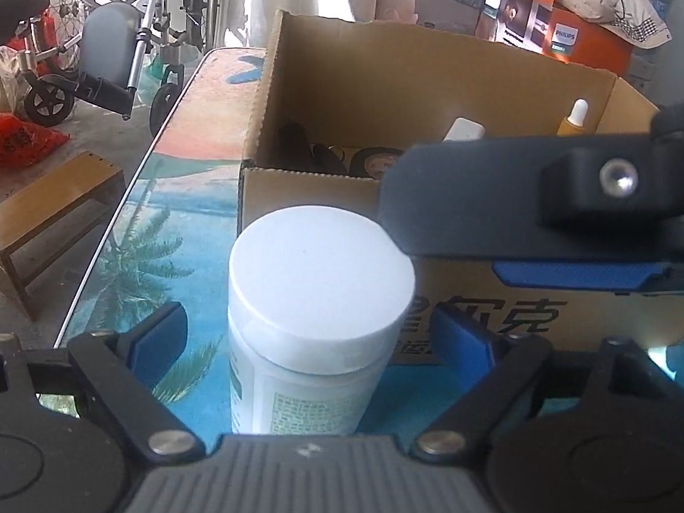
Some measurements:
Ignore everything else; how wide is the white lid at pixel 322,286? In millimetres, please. 51 mm
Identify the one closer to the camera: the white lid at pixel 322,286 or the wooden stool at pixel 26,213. the white lid
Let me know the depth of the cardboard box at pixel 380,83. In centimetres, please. 36.2 cm
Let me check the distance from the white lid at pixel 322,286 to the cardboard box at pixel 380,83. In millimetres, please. 270 mm
